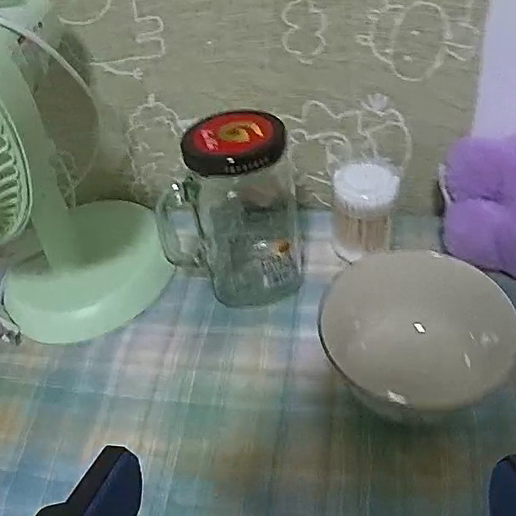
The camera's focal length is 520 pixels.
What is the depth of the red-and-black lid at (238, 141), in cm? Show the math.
Physical size ≈ 6.9 cm
Edge pixels: (181, 151), (285, 134)
Size in the image = √((285 − 181)² + (151 − 134)²) = 105 px
Depth = focal length × physical size ÷ size in the image = 520 × 6.9 ÷ 105 = 34.2 cm
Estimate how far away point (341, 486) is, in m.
0.316
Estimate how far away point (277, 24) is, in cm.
37.0
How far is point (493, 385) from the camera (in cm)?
28.1
